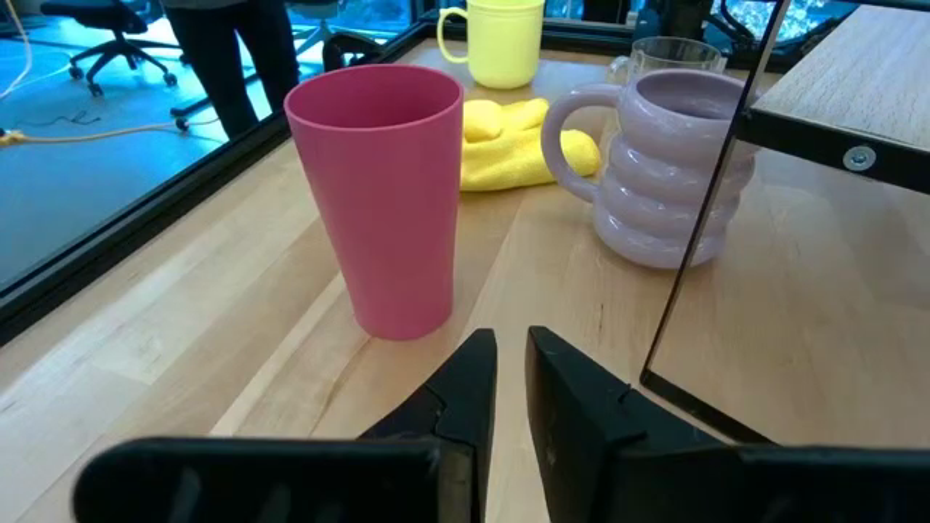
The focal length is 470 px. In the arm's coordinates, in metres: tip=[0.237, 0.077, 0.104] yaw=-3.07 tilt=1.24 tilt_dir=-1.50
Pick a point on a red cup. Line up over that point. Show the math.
Red cup: pixel (381, 191)
Where the gripper would land: below the picture
Gap right in the picture ≈ -0.047 m
Gap up in the picture ≈ 0.100 m
Picture right, in the arm's axes = (cos(yaw), sin(yaw)) = (cos(-3.07), sin(-3.07)) = (-0.997, -0.072)
Picture up, in the arm's axes = (-sin(yaw), cos(yaw)) = (0.072, -0.997)
Move = gap right * picture right + gap up * picture up = -0.047 * (-0.997, -0.072) + 0.100 * (0.072, -0.997) = (0.054, -0.096) m
Goal = tip + move = (0.237, 0.077) + (0.054, -0.096) = (0.291, -0.019) m
Length of the move = sqrt(0.054^2 + (-0.096)^2) = 0.110 m
Lined up before the move (within 0.02 m)? 0.110 >= 0.02, so no
